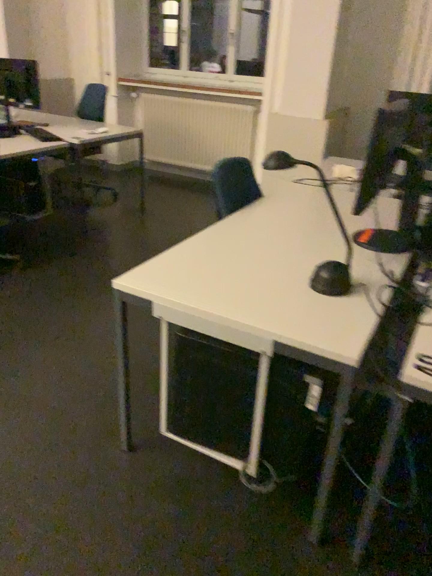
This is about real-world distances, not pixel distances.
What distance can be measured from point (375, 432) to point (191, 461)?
78 centimetres

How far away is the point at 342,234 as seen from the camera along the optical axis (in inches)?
62.7

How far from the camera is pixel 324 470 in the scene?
5.58 feet

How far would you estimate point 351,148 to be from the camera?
14.0 feet

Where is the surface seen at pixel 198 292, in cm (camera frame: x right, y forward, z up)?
(-5, 148, -3)

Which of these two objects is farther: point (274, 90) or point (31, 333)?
point (274, 90)

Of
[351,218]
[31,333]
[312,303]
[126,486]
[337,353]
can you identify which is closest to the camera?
[337,353]

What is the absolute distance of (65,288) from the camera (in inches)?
119

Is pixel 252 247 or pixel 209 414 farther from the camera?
pixel 252 247

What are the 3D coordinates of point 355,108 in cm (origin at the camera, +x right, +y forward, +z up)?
(123, 419, 152)

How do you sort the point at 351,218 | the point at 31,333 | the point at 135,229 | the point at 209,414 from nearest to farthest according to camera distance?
the point at 209,414 < the point at 351,218 < the point at 31,333 < the point at 135,229

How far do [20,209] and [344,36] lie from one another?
3.05m

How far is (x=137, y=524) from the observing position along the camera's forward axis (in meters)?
1.57

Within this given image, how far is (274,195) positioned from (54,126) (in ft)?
8.41

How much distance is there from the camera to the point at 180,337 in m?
1.52

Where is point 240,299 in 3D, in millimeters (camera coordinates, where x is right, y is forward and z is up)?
(78, 1462, -54)

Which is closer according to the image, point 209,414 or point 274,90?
point 209,414

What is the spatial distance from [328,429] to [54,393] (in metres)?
1.23

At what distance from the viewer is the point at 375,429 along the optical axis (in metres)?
1.99

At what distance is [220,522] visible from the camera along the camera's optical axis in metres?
1.59

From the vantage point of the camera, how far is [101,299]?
2893 millimetres

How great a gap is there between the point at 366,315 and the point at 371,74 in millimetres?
3348

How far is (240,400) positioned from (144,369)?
898 millimetres
